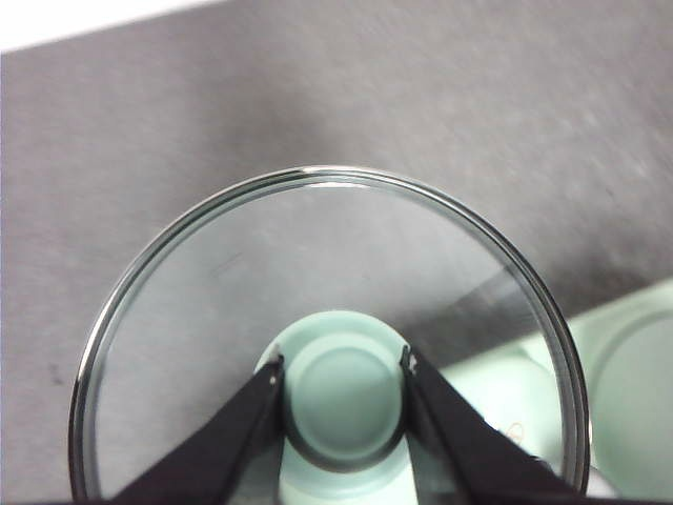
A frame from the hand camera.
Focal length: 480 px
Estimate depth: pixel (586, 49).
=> 45.0 centimeters.
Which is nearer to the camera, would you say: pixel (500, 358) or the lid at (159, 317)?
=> Pixel (500, 358).
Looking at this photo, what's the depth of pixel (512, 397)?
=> 27.0 centimeters.
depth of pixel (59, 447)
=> 32.5 centimeters.
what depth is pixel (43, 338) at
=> 34.4 centimeters.
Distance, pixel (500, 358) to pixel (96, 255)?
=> 29.7 centimeters.
